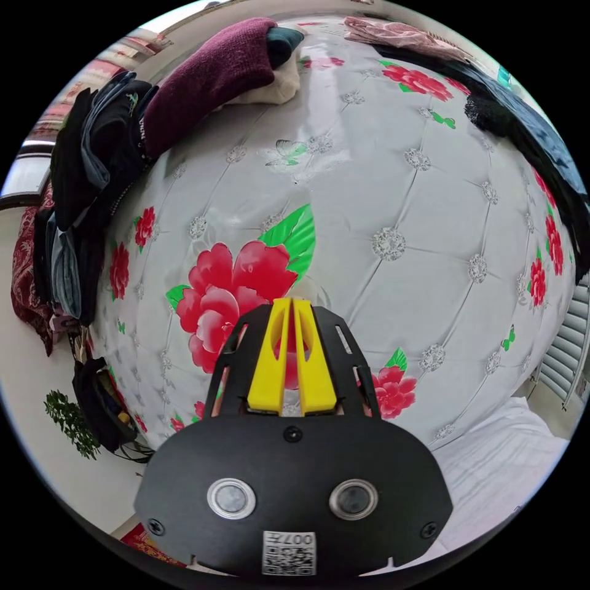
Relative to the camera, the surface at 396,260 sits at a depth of fifteen centimetres.
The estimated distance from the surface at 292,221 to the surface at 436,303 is seventeen centimetres.
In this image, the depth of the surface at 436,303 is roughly fourteen centimetres.
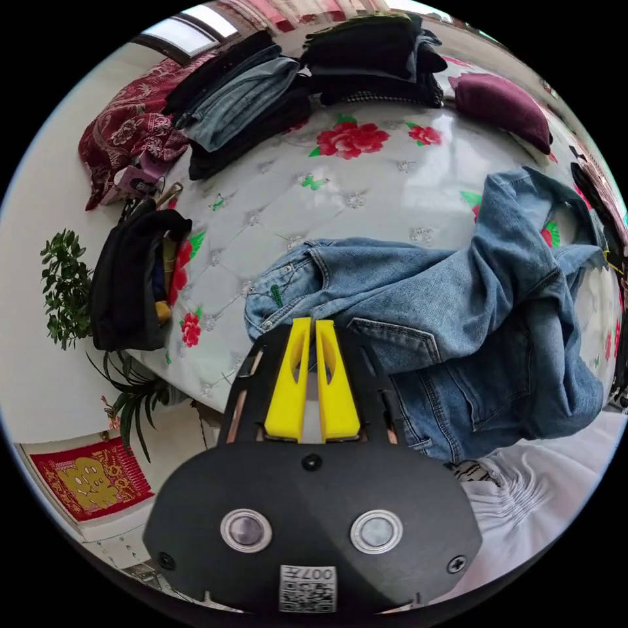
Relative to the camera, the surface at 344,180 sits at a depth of twenty-five centimetres.
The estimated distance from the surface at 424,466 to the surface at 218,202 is fifty centimetres.
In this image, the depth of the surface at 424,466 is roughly four centimetres.
